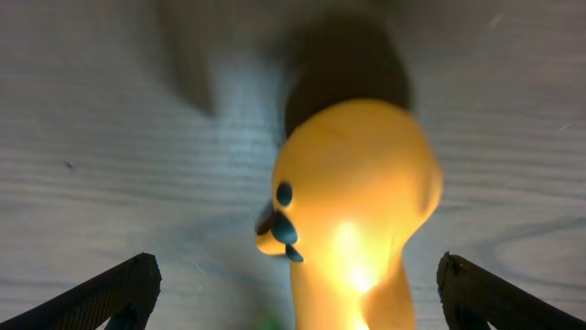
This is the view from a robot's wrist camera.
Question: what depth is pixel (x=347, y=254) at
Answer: 10.6 centimeters

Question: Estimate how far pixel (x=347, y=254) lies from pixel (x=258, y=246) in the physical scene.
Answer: 8.0 centimeters

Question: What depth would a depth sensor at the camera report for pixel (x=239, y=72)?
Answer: 13.4 centimeters

